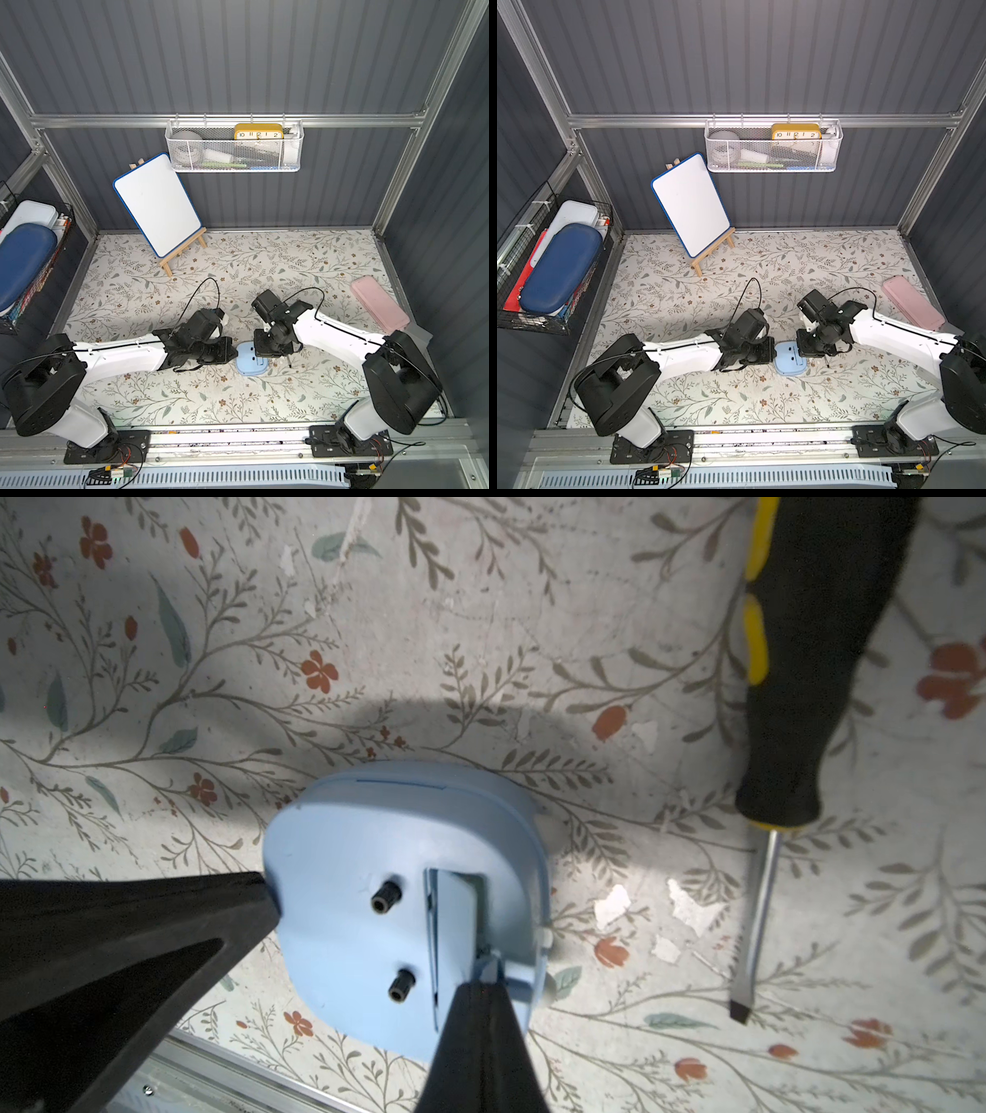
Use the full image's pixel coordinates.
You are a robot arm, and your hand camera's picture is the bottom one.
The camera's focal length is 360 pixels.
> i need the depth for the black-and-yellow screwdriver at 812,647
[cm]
7.6 centimetres
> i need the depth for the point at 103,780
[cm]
18.7 centimetres
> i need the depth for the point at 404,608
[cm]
11.7 centimetres
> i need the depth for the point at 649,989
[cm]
14.4 centimetres
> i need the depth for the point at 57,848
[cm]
22.0 centimetres
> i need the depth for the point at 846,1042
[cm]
13.1 centimetres
